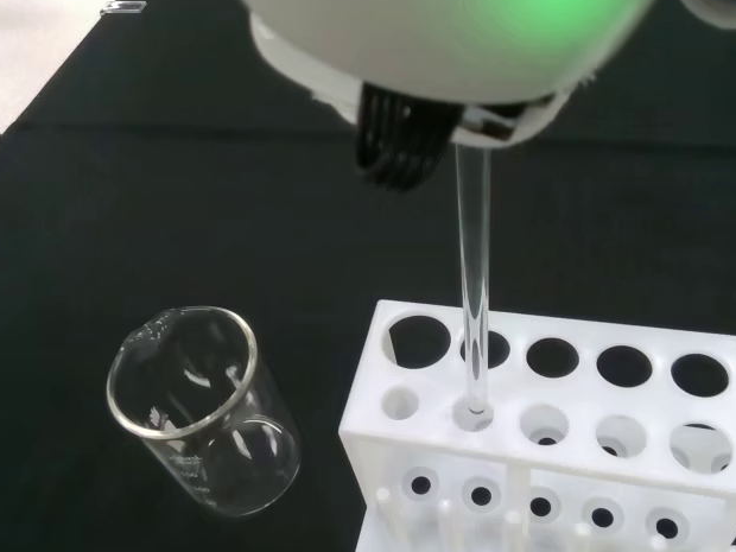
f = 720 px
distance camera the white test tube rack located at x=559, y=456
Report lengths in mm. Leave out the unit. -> 279
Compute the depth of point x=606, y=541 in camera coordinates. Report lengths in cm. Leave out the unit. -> 33.9
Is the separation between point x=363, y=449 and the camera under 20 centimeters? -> no
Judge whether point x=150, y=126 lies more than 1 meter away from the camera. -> no
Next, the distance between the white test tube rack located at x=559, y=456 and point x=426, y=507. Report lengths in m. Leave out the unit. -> 0.107
